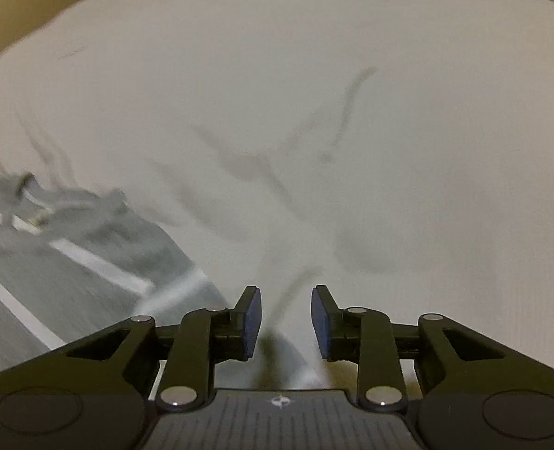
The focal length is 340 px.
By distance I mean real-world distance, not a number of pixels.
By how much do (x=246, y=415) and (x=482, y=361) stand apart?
0.164 feet

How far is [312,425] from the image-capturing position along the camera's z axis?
0.163ft

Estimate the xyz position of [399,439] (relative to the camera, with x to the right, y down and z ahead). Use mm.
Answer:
(19, 34, 45)

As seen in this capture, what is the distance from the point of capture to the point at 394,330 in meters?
0.09

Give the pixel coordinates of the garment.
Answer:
[8, 272]

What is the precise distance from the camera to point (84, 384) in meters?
0.05

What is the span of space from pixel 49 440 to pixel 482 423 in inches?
2.82

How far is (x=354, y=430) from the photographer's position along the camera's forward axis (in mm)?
48

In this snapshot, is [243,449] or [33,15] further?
[33,15]

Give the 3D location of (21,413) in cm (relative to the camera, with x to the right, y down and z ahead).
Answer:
(-4.5, 3.3, 4.1)

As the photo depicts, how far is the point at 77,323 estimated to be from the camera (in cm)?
20.9

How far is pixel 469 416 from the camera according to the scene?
0.150ft

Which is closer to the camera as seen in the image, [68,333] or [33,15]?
[68,333]

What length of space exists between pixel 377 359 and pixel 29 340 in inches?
10.37

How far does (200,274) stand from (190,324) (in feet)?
0.41

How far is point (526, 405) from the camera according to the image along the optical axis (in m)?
0.04

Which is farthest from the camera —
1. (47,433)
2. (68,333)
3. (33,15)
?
(33,15)

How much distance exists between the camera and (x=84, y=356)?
0.07 metres

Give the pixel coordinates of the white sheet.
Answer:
(331,87)
